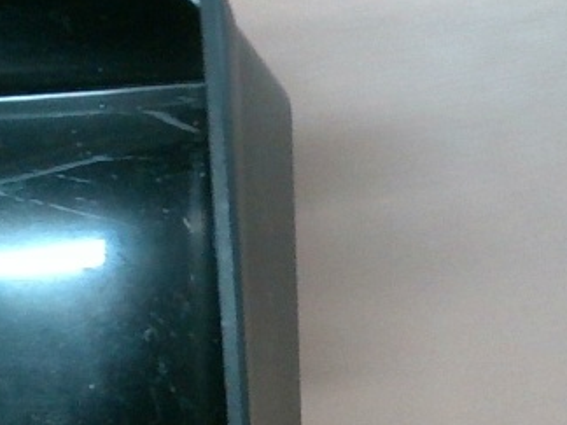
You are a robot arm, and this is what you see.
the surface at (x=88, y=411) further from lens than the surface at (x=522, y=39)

no

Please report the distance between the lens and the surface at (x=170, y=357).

22.1 cm

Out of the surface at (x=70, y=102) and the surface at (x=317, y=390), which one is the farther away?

the surface at (x=317, y=390)

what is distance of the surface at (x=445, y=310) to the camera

31.2 cm

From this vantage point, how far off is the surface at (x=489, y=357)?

31.4 cm

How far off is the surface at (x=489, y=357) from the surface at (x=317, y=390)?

8.4 cm

